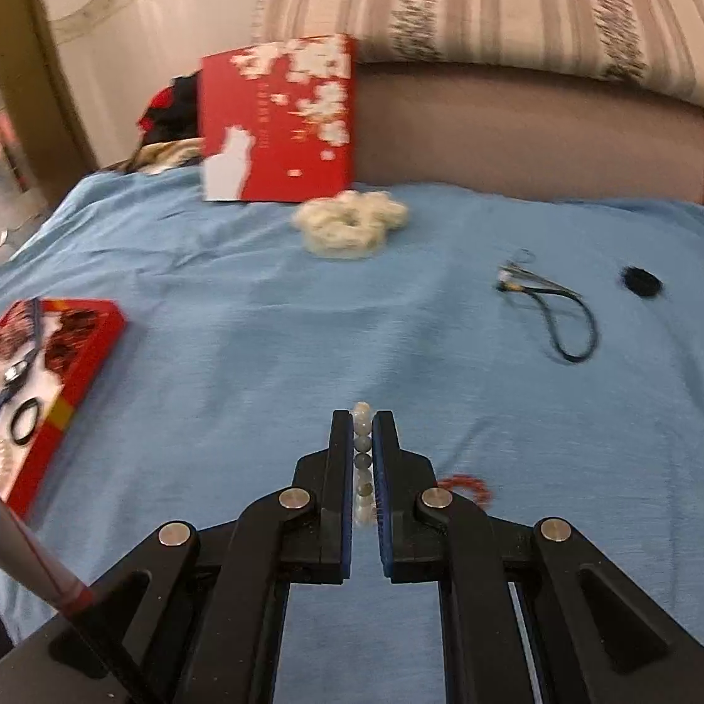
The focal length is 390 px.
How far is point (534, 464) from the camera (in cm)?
22.8
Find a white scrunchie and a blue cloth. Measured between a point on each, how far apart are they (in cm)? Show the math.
White scrunchie: pixel (347, 226), depth ≈ 40.8 cm
Blue cloth: pixel (207, 376), depth ≈ 31.3 cm
Offset in the image plane ≈ 19.1 cm
Depth offset = 40.8 - 31.3 = 9.5 cm
Distance = √(offset in the image plane² + depth offset²) = √(19.1² + 9.5²) = 21.3 cm
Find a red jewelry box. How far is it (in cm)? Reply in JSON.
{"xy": [64, 393], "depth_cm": 28.3}
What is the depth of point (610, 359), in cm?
26.8
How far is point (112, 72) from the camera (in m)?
0.837
